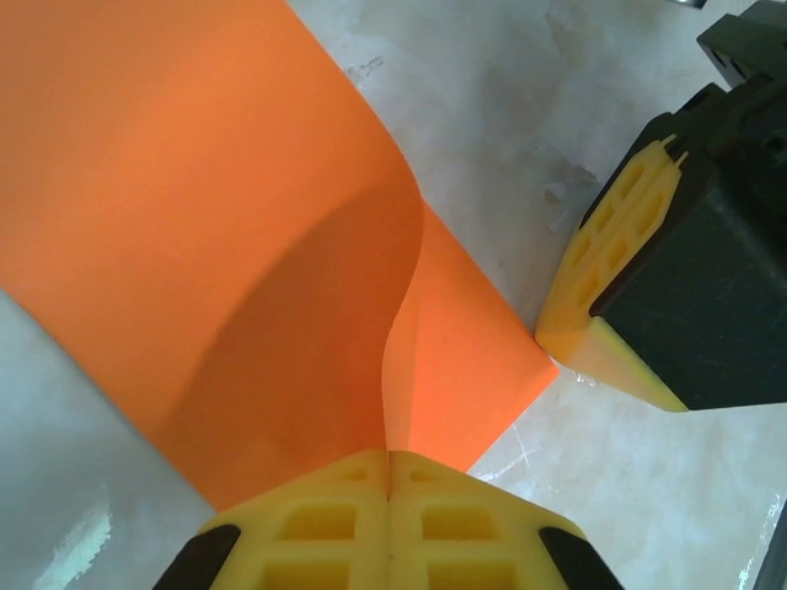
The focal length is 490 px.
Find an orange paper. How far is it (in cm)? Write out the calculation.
Pixel: (219, 234)
Opposite edges: (78, 363), (375, 118)
Span in the image = sqrt((375 - 78)^2 + (363 - 118)^2) = 385 px
Real span: about 10.0 cm
Distance = focal length * real span / span in the image = 490 * 10.0 / 385 = 12.7 cm
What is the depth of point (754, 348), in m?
0.10
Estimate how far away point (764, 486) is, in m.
0.18
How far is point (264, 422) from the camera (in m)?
0.12
